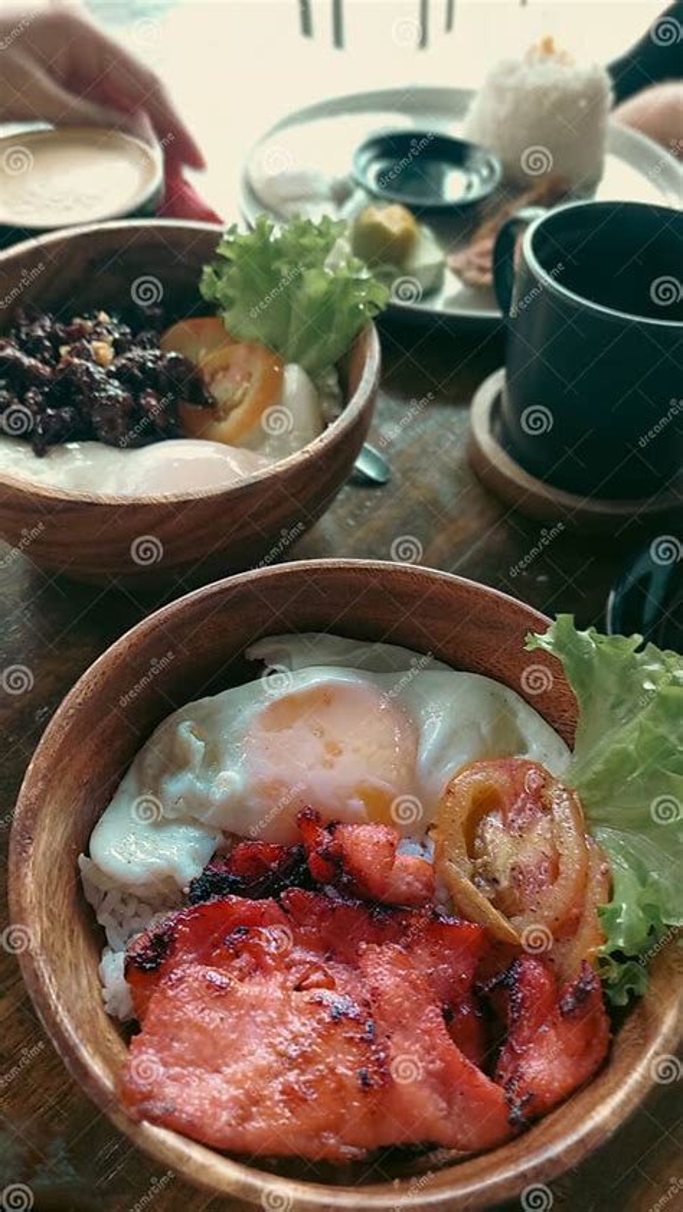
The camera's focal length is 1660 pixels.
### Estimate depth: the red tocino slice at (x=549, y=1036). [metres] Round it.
0.40m

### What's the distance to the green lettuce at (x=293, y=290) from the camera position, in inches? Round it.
23in

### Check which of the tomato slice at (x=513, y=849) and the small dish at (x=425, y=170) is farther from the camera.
The small dish

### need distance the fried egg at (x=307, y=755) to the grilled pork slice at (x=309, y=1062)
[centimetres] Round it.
9cm

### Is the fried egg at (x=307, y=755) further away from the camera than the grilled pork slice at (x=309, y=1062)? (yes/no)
Yes

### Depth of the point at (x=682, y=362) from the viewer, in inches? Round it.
21in

